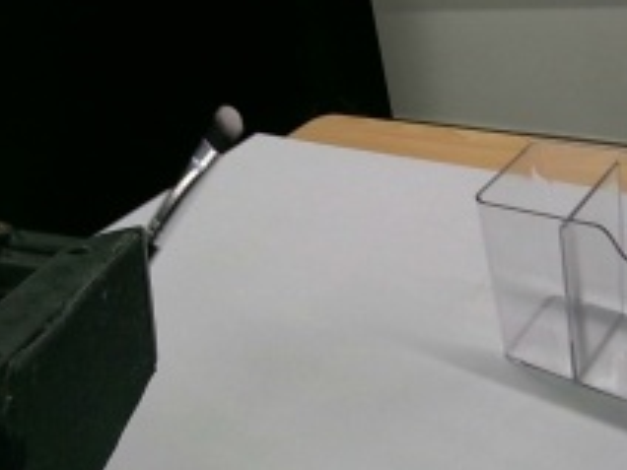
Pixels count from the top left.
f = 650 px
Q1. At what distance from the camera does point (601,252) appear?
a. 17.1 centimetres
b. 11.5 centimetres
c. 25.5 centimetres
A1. c.

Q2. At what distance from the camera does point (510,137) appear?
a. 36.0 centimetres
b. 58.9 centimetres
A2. b.

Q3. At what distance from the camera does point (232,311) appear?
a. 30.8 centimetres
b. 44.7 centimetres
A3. b.

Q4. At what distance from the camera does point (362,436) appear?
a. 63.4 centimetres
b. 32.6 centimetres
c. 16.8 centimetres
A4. b.

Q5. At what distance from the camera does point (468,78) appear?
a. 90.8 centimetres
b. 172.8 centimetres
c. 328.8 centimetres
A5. b.

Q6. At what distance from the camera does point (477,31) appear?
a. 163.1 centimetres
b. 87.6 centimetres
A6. a.

